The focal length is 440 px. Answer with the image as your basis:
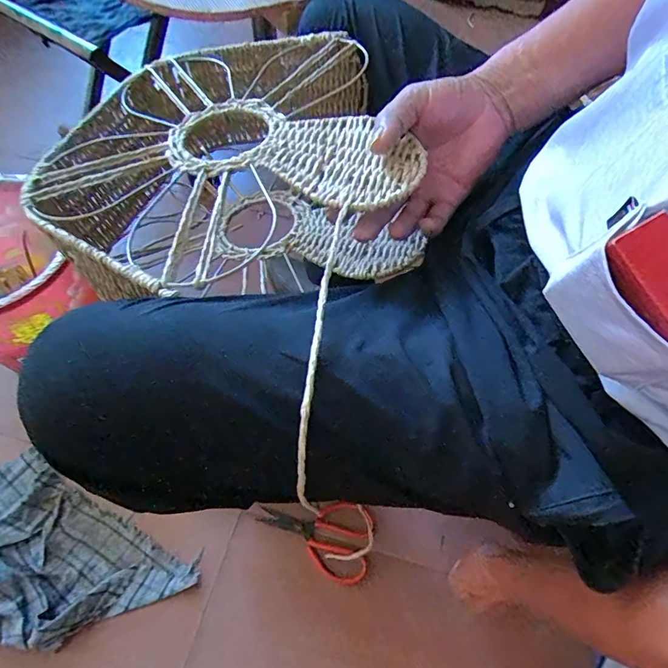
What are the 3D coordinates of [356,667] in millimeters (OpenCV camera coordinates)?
(31, 460, 607)

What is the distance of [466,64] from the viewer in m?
0.479

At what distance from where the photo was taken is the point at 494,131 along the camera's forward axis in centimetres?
39.0

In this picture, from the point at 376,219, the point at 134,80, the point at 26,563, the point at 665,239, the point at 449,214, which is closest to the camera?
the point at 665,239

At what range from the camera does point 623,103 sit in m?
0.239

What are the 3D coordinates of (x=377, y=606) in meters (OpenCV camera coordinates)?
(0.064, 0.400, 0.644)

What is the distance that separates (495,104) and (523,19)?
1.477m

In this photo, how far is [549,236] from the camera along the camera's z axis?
0.935 feet

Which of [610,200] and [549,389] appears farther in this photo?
[549,389]

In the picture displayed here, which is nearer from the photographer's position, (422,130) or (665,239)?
(665,239)

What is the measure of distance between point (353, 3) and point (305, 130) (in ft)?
0.645

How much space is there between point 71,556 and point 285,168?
0.611 meters

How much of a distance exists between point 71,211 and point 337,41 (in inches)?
12.79

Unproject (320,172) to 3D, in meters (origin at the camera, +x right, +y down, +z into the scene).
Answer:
(-0.011, -0.135, 0.366)

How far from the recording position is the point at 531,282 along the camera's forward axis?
322 mm

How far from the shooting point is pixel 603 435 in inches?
10.85

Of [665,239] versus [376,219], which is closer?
[665,239]

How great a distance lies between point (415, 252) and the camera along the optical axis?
0.432 metres

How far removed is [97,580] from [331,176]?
0.618 metres

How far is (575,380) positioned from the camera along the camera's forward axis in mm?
288

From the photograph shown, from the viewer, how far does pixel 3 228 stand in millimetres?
660

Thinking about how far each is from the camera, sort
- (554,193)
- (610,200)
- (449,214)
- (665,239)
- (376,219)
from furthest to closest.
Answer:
(449,214) → (376,219) → (554,193) → (610,200) → (665,239)

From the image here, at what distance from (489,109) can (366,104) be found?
20.2 centimetres
